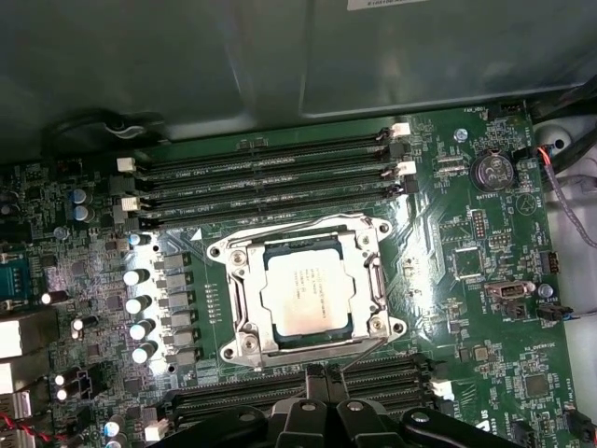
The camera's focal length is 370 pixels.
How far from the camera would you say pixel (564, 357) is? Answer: 8 inches
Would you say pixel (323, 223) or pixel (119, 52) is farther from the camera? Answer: pixel (323, 223)
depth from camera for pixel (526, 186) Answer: 8 inches
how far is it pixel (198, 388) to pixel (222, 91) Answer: 6 inches
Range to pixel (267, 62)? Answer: 5 inches
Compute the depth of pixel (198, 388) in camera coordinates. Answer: 8 inches
